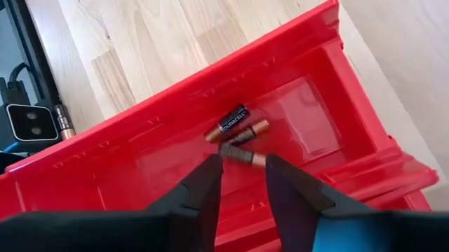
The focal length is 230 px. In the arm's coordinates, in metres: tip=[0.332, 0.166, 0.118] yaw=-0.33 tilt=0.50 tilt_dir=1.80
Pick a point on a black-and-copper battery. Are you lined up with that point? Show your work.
Black-and-copper battery: at (239, 114)
Going straight down, the gripper lands at: (268, 152)
Offset right in the picture ~ -0.026 m
Offset up in the picture ~ 0.036 m
Picture right, in the arm's axes = (cos(yaw), sin(yaw)) = (cos(-0.33), sin(-0.33)) = (0.946, -0.324)
Picture up, in the arm's axes = (-sin(yaw), cos(yaw)) = (0.324, 0.946)
Move = offset right * picture right + offset up * picture up = -0.026 * (0.946, -0.324) + 0.036 * (0.324, 0.946) = (-0.013, 0.042) m
Target = tip + move = (0.332, 0.166) + (-0.013, 0.042) = (0.319, 0.208) m
Length of the move = sqrt((-0.013)**2 + 0.042**2) = 0.044 m
Lined up (within 0.02 m)? 0.044 >= 0.02, so no
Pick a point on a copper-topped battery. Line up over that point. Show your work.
Copper-topped battery: at (250, 132)
Going straight down, the gripper lands at: (268, 152)
Offset right in the picture ~ -0.017 m
Offset up in the picture ~ 0.019 m
Picture right, in the arm's axes = (cos(yaw), sin(yaw)) = (cos(-0.33), sin(-0.33)) = (0.946, -0.324)
Picture up, in the arm's axes = (-sin(yaw), cos(yaw)) = (0.324, 0.946)
Move = offset right * picture right + offset up * picture up = -0.017 * (0.946, -0.324) + 0.019 * (0.324, 0.946) = (-0.010, 0.023) m
Target = tip + move = (0.332, 0.166) + (-0.010, 0.023) = (0.322, 0.189) m
Length of the move = sqrt((-0.010)**2 + 0.023**2) = 0.025 m
Lined up to begin with (within 0.02 m)? 0.025 >= 0.02, so no
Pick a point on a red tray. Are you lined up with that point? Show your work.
Red tray: at (109, 170)
Going straight down, the gripper lands at: (268, 152)
Offset right in the picture ~ -0.175 m
Offset up in the picture ~ -0.024 m
Picture right, in the arm's axes = (cos(yaw), sin(yaw)) = (cos(-0.33), sin(-0.33)) = (0.946, -0.324)
Picture up, in the arm's axes = (-sin(yaw), cos(yaw)) = (0.324, 0.946)
Move = offset right * picture right + offset up * picture up = -0.175 * (0.946, -0.324) + (-0.024) * (0.324, 0.946) = (-0.173, 0.034) m
Target = tip + move = (0.332, 0.166) + (-0.173, 0.034) = (0.159, 0.200) m
Length of the move = sqrt((-0.173)**2 + 0.034**2) = 0.176 m
Lined up (within 0.02 m)? 0.176 >= 0.02, so no
